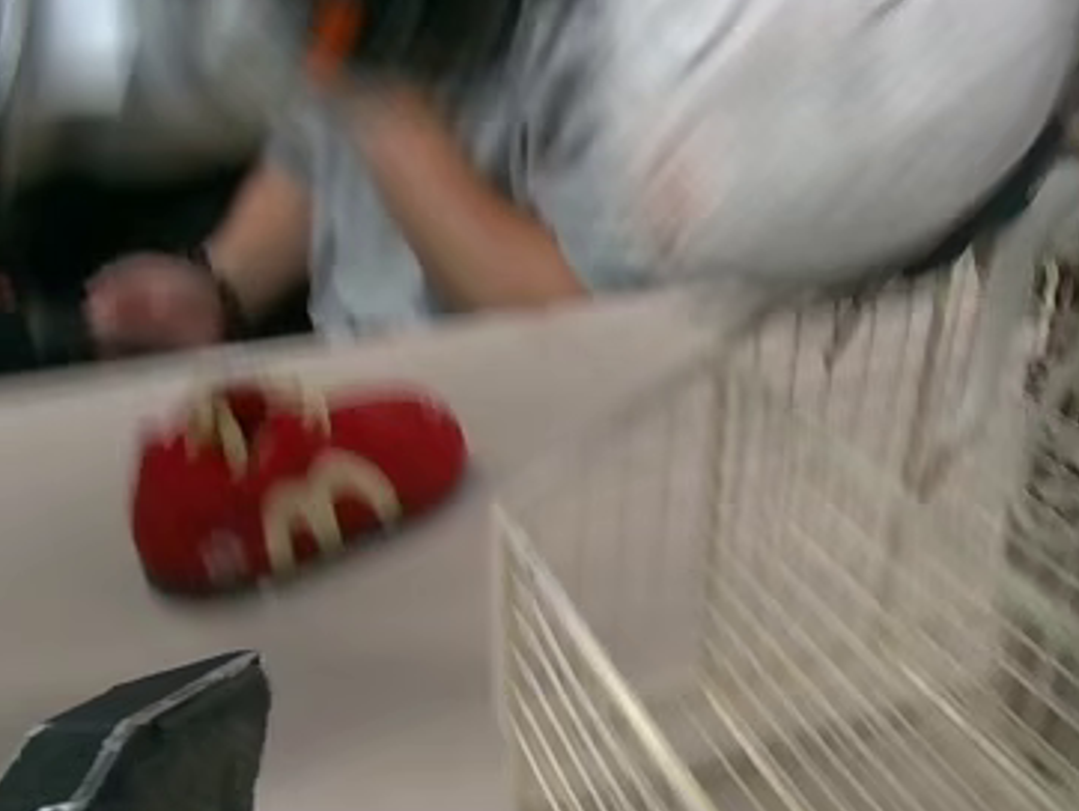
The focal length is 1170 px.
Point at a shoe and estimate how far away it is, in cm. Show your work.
Pixel: (266, 478)
Opposite edges: (136, 535), (435, 402)
Size in pixels = √((435 − 136)² + (535 − 402)²) = 327 px
Actual size ≈ 13.4 cm
Distance from the camera = focal length × actual size / size in pixels = 1170 × 13.4 / 327 = 47.9 cm
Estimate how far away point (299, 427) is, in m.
0.454
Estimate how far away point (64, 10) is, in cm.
26.0
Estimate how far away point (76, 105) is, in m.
0.270
